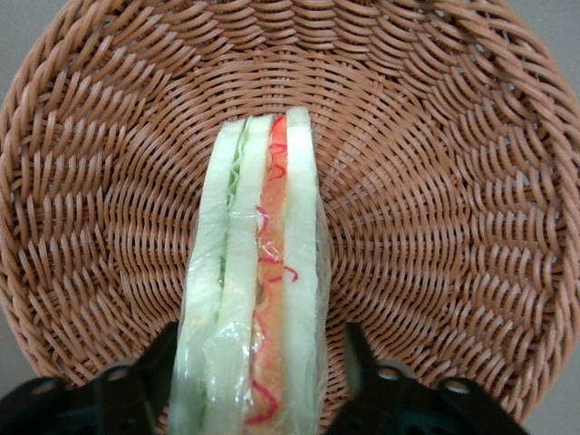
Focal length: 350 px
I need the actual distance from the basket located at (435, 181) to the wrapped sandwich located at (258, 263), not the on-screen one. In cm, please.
The basket located at (435, 181) and the wrapped sandwich located at (258, 263) are 11.9 cm apart.
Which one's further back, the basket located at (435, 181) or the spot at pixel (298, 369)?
Ranking the basket located at (435, 181) and the spot at pixel (298, 369) by depth, the farther comes out as the basket located at (435, 181).
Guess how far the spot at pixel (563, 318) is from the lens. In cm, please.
Along the camera's viewing axis, the spot at pixel (563, 318) is 15.7 cm out.
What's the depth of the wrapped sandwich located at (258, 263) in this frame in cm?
The z-distance from the camera to the wrapped sandwich located at (258, 263) is 12.9 cm.
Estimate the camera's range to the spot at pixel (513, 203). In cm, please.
From the look of it, the spot at pixel (513, 203) is 17.2 cm from the camera.
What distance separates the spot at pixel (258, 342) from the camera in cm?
The spot at pixel (258, 342) sits 11.6 cm from the camera.
